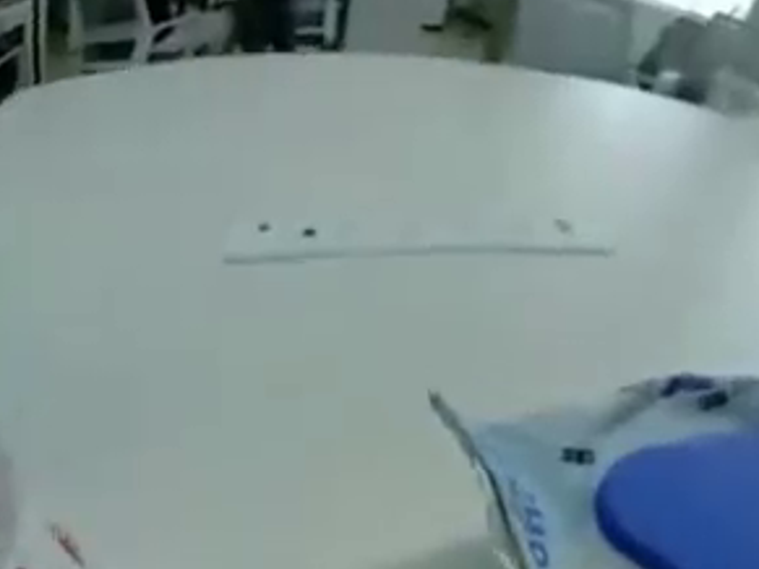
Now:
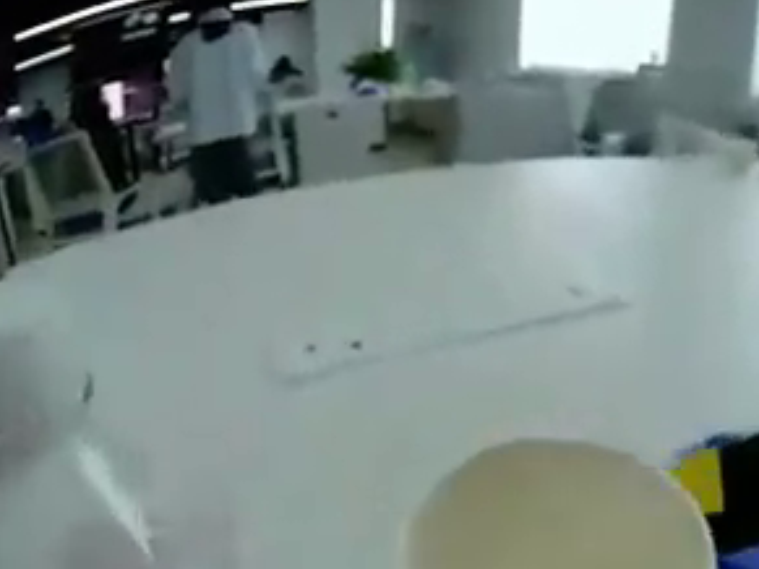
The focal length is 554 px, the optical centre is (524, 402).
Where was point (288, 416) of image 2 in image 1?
[222, 299]
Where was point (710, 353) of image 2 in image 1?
[683, 329]
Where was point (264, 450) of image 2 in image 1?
[188, 331]
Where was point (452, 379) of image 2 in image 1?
[399, 293]
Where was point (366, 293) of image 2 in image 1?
[347, 180]
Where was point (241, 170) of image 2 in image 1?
[284, 24]
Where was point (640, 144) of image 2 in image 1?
[694, 90]
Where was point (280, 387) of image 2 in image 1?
[225, 266]
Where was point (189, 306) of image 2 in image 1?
[169, 161]
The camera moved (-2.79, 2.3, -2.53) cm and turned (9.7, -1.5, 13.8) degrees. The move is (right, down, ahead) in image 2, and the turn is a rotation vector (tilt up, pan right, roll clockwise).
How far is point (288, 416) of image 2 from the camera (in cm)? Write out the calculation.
Match in image 1: (222, 299)
Lens distortion: too large to triangulate
Depth by eye ≈ 32.1 cm
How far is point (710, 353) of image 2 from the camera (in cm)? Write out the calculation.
Match in image 1: (683, 329)
Lens distortion: too large to triangulate
Depth by eye ≈ 40.6 cm
